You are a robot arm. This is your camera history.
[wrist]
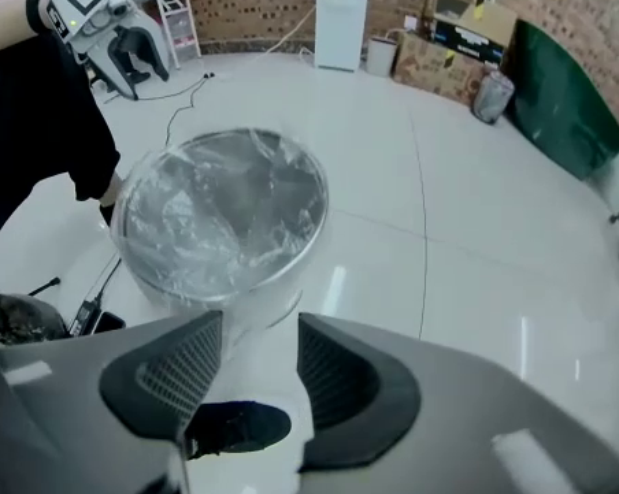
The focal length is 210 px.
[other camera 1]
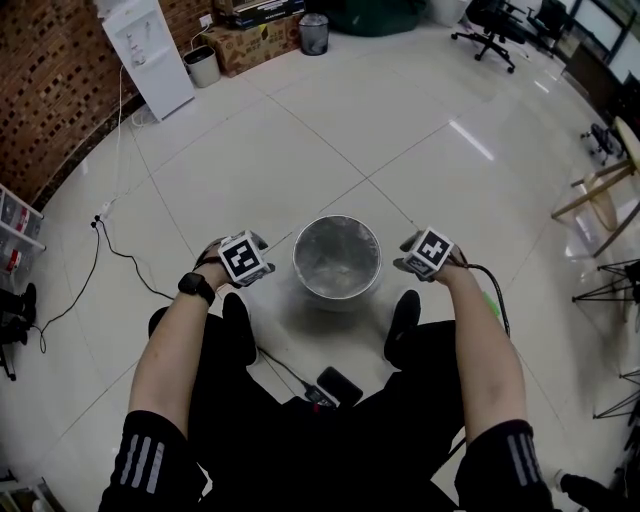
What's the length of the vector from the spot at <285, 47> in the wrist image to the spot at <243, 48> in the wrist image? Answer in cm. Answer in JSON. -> {"value_cm": 42.6}
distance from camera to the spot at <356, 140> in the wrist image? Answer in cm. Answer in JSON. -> {"value_cm": 74.5}
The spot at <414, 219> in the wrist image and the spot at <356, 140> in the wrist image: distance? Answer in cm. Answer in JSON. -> {"value_cm": 38.1}
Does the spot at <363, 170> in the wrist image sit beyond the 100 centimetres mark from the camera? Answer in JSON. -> {"value": false}
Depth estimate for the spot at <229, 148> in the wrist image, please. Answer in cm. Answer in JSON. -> {"value_cm": 26.5}
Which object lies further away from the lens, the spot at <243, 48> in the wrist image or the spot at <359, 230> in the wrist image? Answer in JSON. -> {"value": "spot at <243, 48> in the wrist image"}
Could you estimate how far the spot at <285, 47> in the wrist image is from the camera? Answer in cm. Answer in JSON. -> {"value_cm": 129.6}
